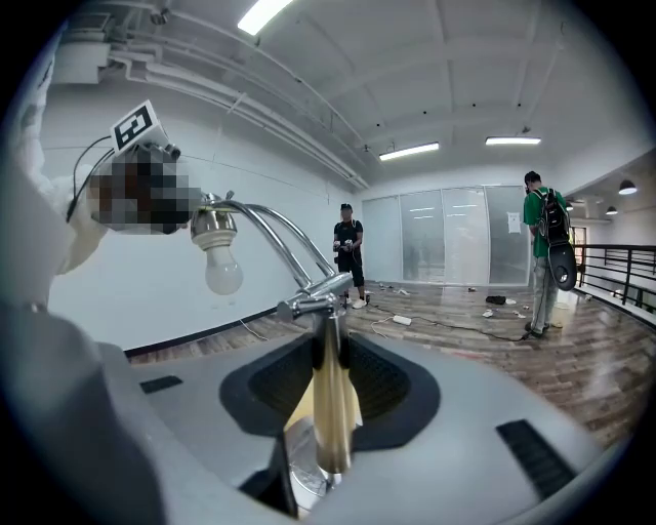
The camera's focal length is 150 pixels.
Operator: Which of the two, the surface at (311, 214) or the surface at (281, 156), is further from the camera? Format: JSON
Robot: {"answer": "surface at (311, 214)"}
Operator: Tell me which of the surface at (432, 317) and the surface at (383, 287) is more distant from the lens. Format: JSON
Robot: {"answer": "surface at (383, 287)"}
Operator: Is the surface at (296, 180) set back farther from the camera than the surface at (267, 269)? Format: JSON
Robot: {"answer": true}
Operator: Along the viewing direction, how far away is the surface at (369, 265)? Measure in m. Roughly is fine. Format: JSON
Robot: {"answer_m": 4.7}
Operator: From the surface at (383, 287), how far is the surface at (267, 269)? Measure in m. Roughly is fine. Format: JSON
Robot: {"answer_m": 2.8}
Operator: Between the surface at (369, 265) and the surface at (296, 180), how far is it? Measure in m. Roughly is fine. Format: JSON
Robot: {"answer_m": 3.2}
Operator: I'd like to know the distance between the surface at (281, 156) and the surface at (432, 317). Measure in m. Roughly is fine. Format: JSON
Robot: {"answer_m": 3.7}
